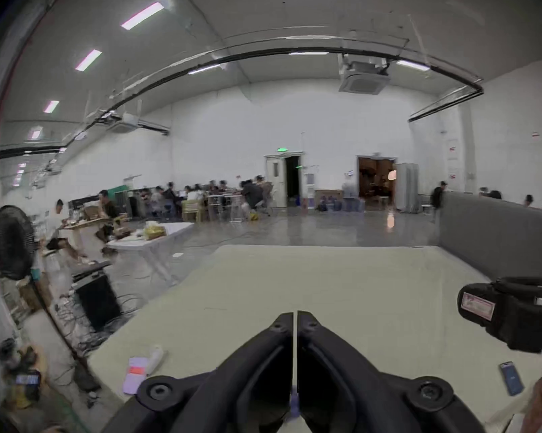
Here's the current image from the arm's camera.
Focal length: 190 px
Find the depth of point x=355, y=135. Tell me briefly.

In this image, the depth of point x=355, y=135 is roughly 620 cm.

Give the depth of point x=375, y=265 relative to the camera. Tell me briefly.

Looking through the camera, point x=375, y=265 is about 108 cm away.

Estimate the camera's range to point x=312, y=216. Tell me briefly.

Looking through the camera, point x=312, y=216 is about 560 cm away.

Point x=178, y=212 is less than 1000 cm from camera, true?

Yep.

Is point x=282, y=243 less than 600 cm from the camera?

Yep.

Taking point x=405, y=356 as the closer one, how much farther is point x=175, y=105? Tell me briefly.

The range offset of point x=175, y=105 beyond point x=405, y=356 is 689 cm.

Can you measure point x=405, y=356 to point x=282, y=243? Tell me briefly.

Point x=405, y=356 and point x=282, y=243 are 284 cm apart.

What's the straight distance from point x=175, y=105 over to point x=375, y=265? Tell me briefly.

The estimated distance from point x=375, y=265 to point x=175, y=105 is 973 cm.

